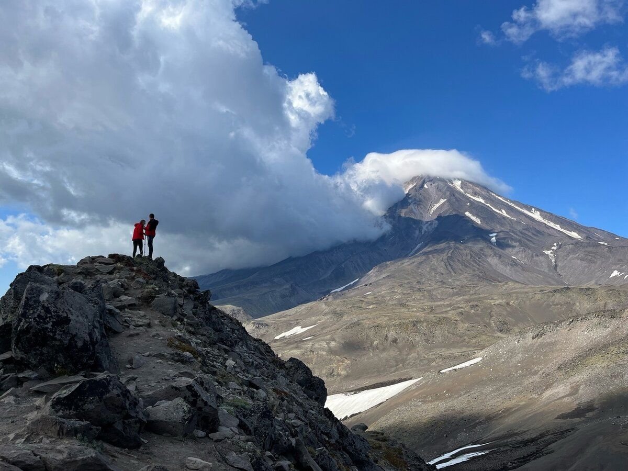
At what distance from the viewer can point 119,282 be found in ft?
70.0

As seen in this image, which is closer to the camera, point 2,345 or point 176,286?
point 2,345

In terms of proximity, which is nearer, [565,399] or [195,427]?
[195,427]

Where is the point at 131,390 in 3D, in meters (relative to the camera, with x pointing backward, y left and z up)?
(-11.76, 4.84, -4.10)

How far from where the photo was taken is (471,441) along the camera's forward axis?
213ft

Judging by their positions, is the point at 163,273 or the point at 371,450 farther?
the point at 371,450

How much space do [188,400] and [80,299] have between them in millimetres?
4601

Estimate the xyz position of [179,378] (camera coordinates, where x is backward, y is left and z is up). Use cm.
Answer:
(-1348, 407, -434)

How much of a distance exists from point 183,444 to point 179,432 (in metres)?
0.34

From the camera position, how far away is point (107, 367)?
41.5 ft

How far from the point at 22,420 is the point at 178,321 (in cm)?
1111

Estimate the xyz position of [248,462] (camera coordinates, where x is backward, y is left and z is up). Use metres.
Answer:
(-11.17, 1.65, -5.70)

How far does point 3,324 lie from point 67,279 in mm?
7409

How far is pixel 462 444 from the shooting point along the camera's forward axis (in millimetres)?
64438

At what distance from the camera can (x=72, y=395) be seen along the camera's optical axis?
9805mm

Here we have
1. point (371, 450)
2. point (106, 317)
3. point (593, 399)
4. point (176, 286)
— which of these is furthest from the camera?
point (593, 399)

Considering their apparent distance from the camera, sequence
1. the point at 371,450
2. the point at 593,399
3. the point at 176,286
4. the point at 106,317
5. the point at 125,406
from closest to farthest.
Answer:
the point at 125,406, the point at 106,317, the point at 176,286, the point at 371,450, the point at 593,399

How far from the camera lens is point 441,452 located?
64.1m

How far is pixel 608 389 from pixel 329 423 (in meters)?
58.3

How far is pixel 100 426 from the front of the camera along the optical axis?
32.0 feet

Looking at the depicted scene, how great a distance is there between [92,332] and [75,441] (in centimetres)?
412

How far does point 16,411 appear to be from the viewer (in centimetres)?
1042

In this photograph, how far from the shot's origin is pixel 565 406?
64.1m
